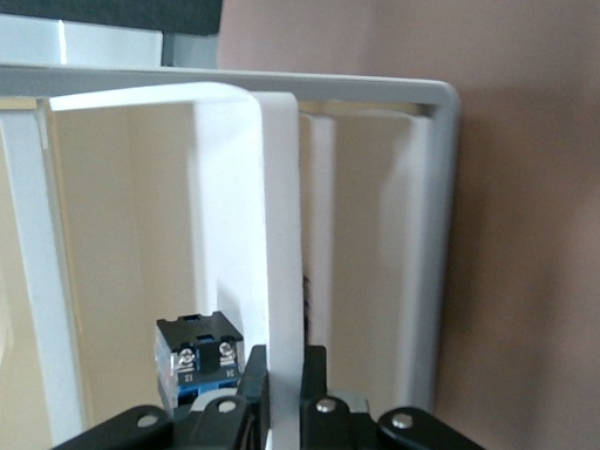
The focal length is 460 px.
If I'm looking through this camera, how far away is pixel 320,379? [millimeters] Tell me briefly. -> Estimated at 136 mm.
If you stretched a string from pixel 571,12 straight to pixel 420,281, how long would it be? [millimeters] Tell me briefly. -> Close to 165 mm.
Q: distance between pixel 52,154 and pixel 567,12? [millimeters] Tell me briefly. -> 238 mm or so.
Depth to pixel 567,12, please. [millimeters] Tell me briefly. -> 206 mm or so.
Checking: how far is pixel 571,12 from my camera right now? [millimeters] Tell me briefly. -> It's about 205 mm away.
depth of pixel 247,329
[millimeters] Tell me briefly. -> The depth is 194 mm.
